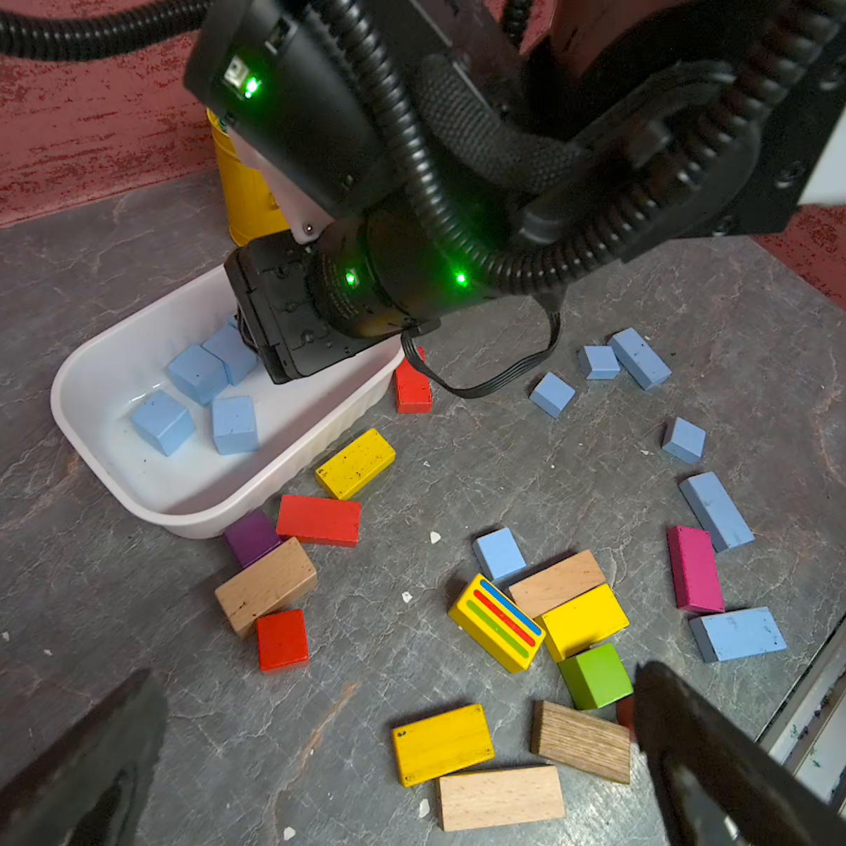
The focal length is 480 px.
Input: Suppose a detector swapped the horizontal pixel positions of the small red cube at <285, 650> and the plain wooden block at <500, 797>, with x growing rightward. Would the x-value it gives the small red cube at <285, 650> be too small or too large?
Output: Too large
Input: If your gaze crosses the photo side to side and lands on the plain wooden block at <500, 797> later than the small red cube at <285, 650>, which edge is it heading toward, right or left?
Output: Right
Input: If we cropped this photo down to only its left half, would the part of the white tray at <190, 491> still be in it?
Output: Yes
